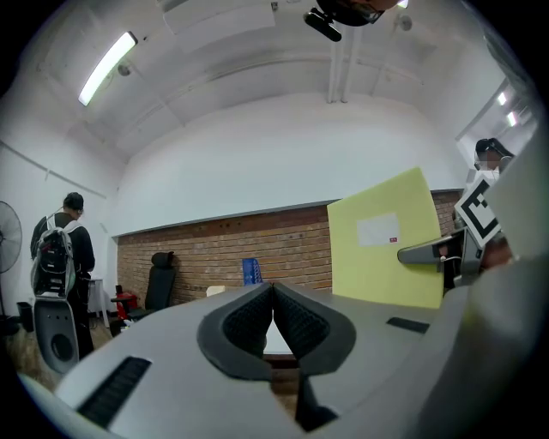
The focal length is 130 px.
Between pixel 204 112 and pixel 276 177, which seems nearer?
pixel 276 177

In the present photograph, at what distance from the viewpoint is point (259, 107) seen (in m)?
1.307

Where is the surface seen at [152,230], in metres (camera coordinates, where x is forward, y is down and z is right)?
(1.216, 0.132, -1.446)

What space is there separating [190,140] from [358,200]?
193.6 cm

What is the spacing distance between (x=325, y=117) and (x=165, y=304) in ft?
7.993

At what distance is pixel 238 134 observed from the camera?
1232 millimetres

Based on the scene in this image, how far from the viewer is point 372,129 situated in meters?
1.036

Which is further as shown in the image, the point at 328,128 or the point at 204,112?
the point at 204,112

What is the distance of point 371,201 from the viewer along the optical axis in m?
0.230

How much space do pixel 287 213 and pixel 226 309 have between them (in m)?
1.062

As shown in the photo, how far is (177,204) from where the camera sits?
114.0cm

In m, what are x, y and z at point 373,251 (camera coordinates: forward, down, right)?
(0.217, 0.065, 0.201)

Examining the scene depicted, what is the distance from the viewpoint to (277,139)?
44.80 inches

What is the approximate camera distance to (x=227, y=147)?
3.943 ft

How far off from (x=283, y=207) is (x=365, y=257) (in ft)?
2.582

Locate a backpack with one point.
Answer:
(59, 256)

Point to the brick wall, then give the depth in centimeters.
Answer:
(198, 253), 114.1 centimeters

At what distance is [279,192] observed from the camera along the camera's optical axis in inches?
39.64

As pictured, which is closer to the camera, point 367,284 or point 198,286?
point 367,284
